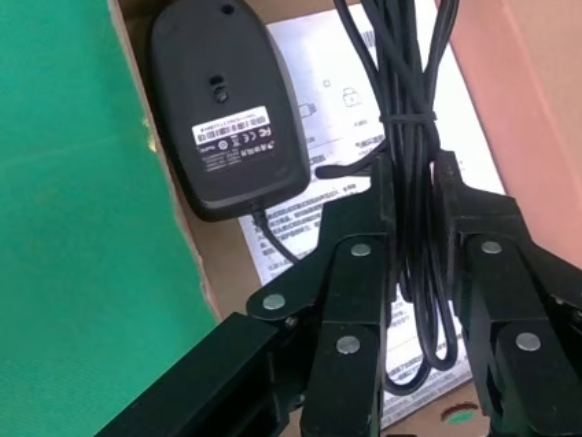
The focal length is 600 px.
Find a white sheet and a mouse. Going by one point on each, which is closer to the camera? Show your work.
White sheet: pixel (339, 59), depth ~ 32.1 cm
Mouse: pixel (224, 107), depth ~ 25.6 cm
Depths: 25.6 < 32.1
Closer to the camera: mouse
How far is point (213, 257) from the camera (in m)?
0.278
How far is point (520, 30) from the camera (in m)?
0.301
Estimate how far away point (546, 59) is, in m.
0.303
